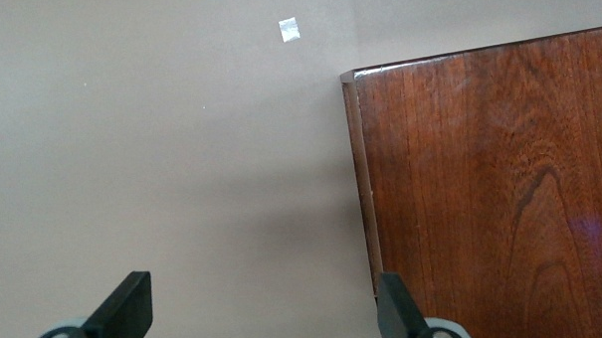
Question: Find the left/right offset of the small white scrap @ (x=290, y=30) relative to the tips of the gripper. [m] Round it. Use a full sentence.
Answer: I need to move sideways to line up with the small white scrap @ (x=290, y=30), and the move is 0.01 meters right.

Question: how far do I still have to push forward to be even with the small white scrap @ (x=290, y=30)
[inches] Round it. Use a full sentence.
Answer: The along-axis distance from the fingertips to the small white scrap @ (x=290, y=30) works out to 15 inches.

